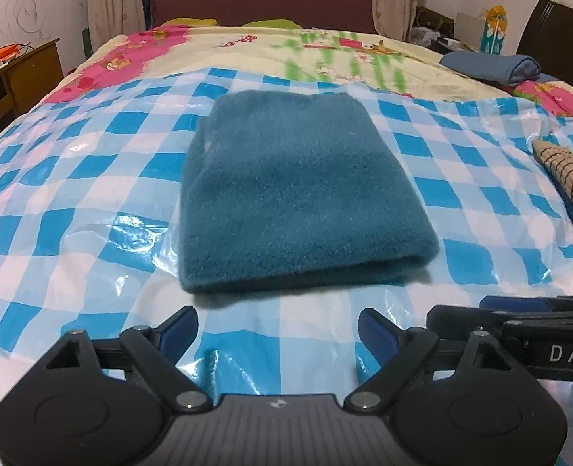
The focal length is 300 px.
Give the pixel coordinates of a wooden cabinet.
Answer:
(6, 83)

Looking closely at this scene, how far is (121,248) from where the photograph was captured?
0.764ft

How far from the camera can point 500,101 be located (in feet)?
1.60

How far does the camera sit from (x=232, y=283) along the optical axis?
206 millimetres

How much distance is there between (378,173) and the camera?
0.796 ft

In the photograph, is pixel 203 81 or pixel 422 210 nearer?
pixel 422 210

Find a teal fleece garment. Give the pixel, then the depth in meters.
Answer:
[295, 190], 0.232 meters

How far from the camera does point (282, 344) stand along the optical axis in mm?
186

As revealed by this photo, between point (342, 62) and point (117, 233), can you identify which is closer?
point (117, 233)

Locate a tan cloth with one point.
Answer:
(565,174)

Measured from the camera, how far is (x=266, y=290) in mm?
218

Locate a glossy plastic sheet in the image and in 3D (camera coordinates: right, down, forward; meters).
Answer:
[77,214], at (-0.212, -0.021, 0.249)

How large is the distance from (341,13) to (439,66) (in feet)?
3.83

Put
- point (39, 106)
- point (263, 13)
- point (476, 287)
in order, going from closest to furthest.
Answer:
1. point (476, 287)
2. point (39, 106)
3. point (263, 13)

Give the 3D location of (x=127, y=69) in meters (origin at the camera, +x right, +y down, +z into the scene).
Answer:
(-0.434, -0.460, 0.649)

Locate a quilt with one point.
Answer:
[236, 47]

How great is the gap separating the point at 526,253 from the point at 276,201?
0.30m

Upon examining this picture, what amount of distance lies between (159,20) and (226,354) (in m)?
2.25

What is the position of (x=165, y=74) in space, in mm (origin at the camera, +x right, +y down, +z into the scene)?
(-260, -349, 546)

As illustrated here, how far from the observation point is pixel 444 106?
54.4 cm

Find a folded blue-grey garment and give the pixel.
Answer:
(493, 67)

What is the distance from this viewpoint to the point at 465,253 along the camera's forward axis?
0.860 ft

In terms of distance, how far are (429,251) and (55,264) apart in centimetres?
33.5
